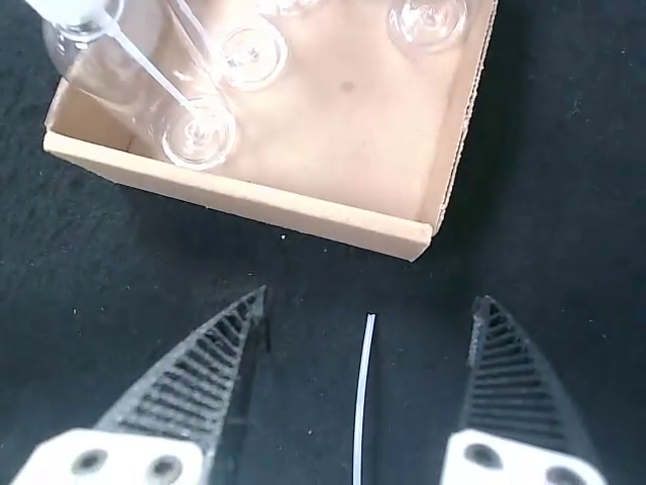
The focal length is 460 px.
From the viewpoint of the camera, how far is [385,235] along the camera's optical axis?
16.5 cm

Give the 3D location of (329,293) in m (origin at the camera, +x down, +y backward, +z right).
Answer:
(0.025, -0.206, 0.005)

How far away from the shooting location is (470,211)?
20.3cm

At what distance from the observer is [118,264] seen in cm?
22.2

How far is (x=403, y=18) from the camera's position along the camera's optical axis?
22.1 centimetres

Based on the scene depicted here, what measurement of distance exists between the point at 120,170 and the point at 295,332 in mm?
100

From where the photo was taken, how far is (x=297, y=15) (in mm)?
229

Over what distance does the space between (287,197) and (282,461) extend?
0.378ft

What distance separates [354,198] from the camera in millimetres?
211

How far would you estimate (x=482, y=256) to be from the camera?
199mm

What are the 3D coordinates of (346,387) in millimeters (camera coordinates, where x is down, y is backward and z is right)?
(65, -198, 13)

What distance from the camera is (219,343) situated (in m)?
0.107

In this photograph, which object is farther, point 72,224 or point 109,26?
point 72,224

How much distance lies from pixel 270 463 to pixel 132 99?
0.158m

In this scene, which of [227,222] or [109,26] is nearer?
[109,26]

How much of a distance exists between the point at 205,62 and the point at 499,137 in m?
0.147

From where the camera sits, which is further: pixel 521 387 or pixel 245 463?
pixel 245 463

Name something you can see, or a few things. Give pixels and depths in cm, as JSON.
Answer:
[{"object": "thin white tube", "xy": [362, 395], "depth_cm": 19.6}]
